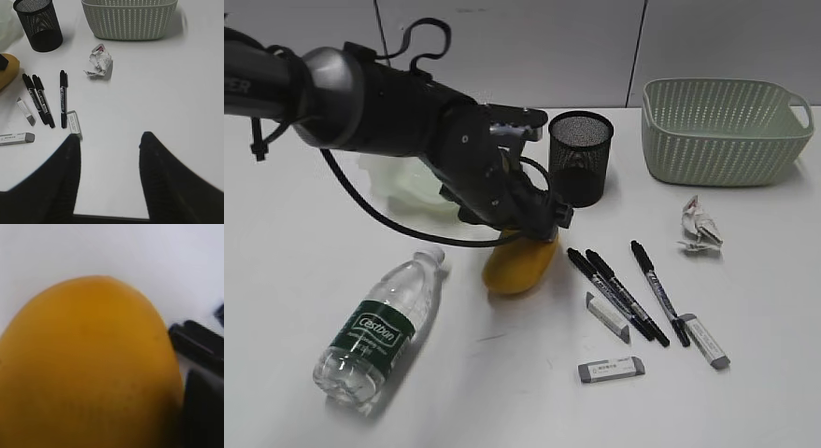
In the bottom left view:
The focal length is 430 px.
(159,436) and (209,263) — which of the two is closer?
(159,436)

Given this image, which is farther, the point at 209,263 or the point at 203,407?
the point at 209,263

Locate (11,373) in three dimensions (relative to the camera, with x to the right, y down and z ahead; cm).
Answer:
(-2.6, 1.0, 11.1)

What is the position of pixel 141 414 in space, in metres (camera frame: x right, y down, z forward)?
(0.007, 0.019, 0.109)

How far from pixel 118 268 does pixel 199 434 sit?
2.88 inches

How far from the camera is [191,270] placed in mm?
171

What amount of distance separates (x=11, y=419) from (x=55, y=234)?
0.078 m

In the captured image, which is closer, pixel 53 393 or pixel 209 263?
pixel 53 393

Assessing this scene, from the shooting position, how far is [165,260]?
16.8 centimetres

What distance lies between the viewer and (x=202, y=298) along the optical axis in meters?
0.171

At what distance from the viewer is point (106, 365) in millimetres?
109

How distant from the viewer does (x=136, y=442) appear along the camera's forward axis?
0.352 ft

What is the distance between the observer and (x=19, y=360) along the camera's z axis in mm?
111

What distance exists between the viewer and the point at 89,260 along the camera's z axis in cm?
16.2

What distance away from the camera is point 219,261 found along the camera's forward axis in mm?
173

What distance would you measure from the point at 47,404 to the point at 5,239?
0.076 meters

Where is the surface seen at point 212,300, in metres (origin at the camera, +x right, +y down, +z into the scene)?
(0.039, -0.014, 0.172)

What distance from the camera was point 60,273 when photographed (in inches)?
6.27

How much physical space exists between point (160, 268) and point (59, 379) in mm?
78

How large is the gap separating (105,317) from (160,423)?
30 millimetres

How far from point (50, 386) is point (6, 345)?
0.020 meters
